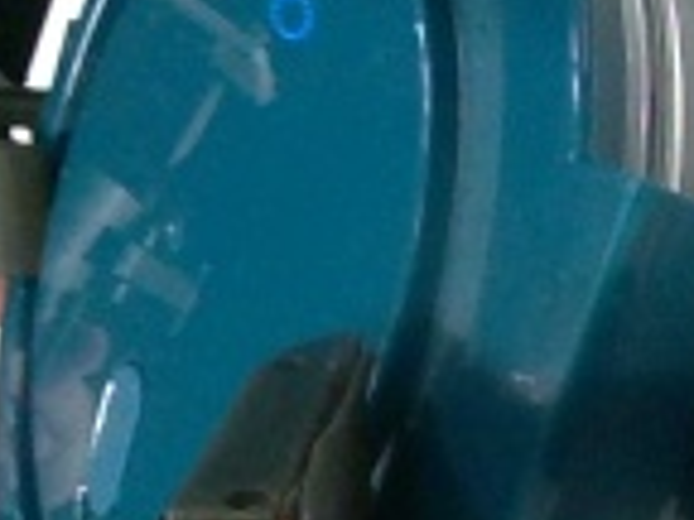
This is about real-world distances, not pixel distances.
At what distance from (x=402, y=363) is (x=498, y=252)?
14mm

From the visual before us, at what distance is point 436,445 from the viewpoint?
0.307 feet

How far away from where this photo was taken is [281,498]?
0.229 feet

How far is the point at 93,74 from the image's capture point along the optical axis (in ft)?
0.71

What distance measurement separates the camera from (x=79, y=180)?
213 mm

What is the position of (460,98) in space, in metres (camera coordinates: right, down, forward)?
(0.011, -0.015, 0.103)

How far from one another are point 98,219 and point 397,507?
0.399 ft

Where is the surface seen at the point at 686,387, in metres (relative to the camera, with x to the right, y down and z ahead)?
(0.029, 0.011, 0.087)

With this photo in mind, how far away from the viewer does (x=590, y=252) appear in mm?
84

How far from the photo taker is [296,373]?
93mm

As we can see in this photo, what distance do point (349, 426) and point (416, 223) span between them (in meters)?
0.02

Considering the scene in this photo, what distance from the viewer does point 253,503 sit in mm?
70

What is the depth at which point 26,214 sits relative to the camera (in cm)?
21.1

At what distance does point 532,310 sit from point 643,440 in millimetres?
15

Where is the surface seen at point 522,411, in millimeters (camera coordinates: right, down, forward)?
(15, 13, 86)

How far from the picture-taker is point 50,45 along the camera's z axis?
437 mm
